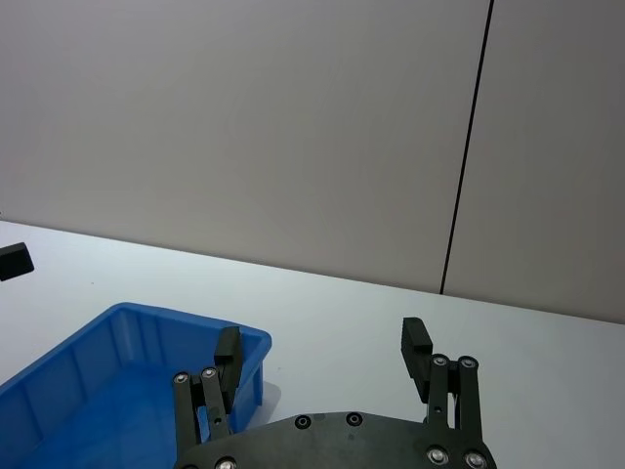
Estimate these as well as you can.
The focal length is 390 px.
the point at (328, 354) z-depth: 0.44 meters
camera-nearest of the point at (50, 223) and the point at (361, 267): the point at (361, 267)
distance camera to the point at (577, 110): 0.43 meters
